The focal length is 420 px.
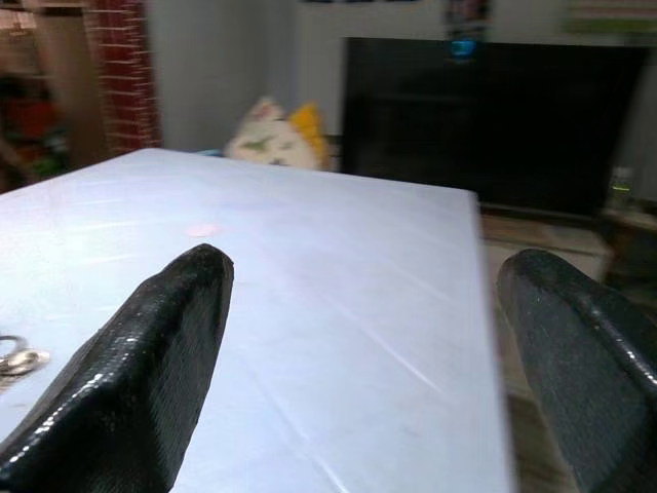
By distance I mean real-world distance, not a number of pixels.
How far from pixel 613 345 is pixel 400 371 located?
299 millimetres

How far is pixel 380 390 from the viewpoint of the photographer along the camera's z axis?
1.068 ft

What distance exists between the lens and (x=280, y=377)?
0.333 m

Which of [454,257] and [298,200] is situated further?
[298,200]

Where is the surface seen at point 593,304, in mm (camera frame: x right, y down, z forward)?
(46, 11, 70)

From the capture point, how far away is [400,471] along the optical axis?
257 mm

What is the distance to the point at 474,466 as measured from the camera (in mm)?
262

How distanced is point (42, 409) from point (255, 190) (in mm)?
770

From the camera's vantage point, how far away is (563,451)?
2.97 inches

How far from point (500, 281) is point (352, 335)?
0.300 m

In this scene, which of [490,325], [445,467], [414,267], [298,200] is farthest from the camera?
[298,200]

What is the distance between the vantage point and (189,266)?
81mm

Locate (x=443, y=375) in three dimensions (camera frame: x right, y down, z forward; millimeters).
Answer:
(97, 112, 343)

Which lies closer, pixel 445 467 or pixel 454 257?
pixel 445 467

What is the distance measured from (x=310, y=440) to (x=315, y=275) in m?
0.232

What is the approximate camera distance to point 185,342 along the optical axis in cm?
7.1

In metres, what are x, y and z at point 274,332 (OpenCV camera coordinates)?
(-0.050, 0.085, 0.388)

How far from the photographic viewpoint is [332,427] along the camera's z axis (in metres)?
0.288

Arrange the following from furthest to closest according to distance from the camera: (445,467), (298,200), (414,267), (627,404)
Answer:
(298,200), (414,267), (445,467), (627,404)

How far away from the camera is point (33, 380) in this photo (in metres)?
0.319

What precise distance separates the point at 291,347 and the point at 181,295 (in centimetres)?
30.8

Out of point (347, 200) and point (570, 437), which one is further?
point (347, 200)

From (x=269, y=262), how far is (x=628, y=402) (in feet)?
1.536
